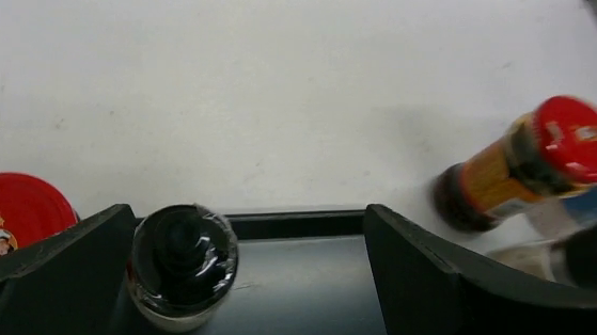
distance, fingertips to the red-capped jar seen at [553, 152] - 23 centimetres.
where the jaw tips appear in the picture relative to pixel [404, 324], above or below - Above.
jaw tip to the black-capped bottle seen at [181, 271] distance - 7 centimetres.
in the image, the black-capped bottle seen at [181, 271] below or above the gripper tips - Below.
